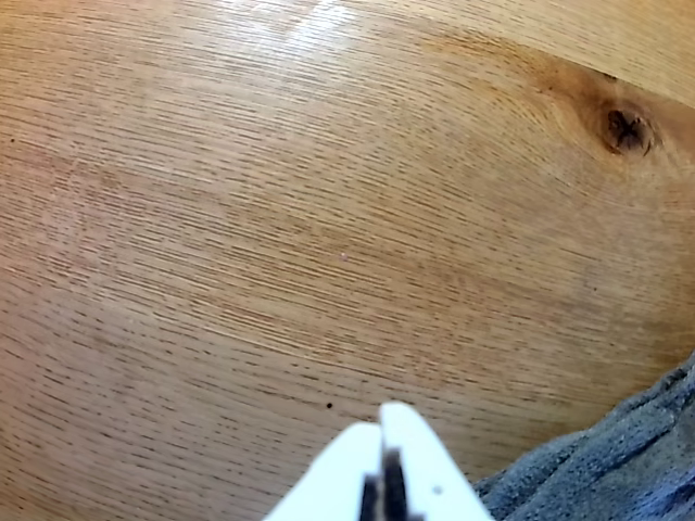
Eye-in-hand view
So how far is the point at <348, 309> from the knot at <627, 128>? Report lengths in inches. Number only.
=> 4.5
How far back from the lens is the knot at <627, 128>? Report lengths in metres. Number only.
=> 0.144
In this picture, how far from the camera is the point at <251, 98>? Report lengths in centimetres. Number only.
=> 13.6
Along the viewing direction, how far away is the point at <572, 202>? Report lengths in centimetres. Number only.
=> 13.5
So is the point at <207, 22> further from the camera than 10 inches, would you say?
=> Nope
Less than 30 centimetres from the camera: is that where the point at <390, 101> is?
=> Yep
